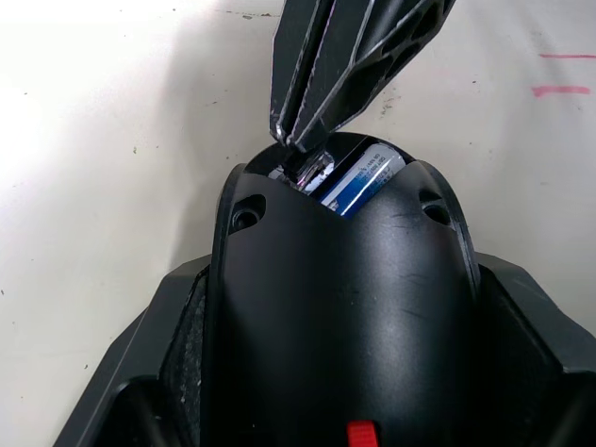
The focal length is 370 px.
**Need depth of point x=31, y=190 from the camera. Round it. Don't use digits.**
thirteen centimetres

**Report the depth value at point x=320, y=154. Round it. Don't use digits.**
ten centimetres

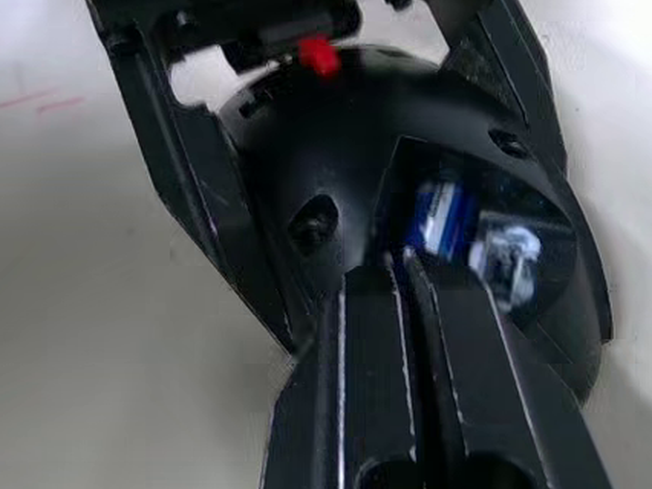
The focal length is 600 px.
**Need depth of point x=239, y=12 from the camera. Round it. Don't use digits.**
fourteen centimetres

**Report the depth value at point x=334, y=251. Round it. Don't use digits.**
eleven centimetres

